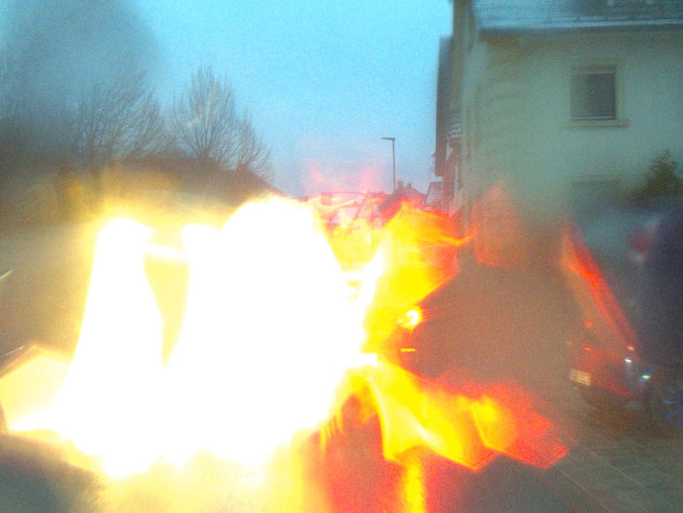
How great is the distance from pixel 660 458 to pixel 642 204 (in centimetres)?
1368

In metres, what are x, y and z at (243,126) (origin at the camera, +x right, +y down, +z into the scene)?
(-5.71, -7.18, 52.58)

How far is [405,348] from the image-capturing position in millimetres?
9639

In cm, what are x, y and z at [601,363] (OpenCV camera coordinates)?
(228, 90, 786)

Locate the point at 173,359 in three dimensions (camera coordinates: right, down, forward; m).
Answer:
(-3.17, 1.86, 17.04)

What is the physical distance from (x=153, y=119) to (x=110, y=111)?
5.29 ft

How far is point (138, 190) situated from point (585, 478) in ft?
98.5

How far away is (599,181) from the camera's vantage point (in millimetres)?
21543

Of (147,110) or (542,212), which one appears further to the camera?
(147,110)

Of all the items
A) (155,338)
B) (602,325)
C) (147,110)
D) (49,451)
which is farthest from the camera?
(147,110)

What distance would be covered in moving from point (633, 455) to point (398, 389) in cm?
316

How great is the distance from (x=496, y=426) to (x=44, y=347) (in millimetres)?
11099

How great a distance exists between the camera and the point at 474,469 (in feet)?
22.1

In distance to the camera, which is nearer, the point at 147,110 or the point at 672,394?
the point at 672,394

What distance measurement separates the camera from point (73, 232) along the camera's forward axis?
32.7 metres

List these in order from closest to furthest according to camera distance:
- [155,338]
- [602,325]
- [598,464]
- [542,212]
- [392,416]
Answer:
[598,464], [602,325], [392,416], [155,338], [542,212]

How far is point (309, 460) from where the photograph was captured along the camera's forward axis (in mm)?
9602

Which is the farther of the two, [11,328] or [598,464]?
[11,328]

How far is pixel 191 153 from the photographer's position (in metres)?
55.2

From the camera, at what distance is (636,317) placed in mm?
7519

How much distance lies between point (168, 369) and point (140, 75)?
62.2ft

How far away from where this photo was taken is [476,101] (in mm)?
24807

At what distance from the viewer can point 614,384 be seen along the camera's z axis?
300 inches
